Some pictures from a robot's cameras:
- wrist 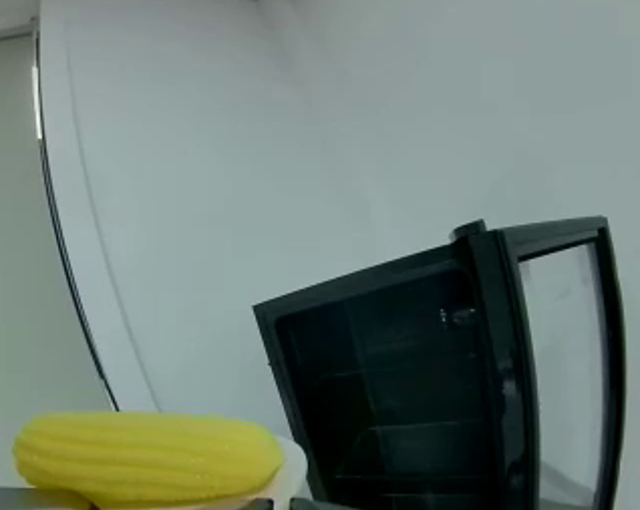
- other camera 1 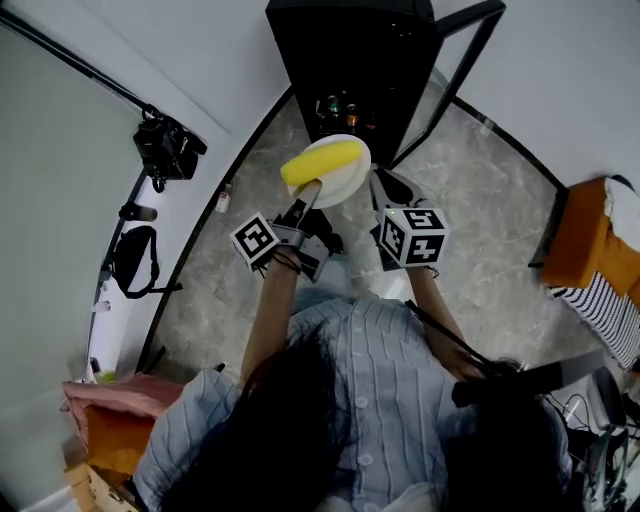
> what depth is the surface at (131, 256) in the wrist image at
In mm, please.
About 797 mm.
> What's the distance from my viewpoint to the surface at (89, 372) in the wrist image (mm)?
About 780 mm.
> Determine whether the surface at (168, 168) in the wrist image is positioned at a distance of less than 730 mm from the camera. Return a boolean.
False
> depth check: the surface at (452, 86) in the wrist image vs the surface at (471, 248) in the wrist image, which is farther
The surface at (452, 86) in the wrist image.
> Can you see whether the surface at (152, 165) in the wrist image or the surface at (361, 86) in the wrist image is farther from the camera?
The surface at (361, 86) in the wrist image.
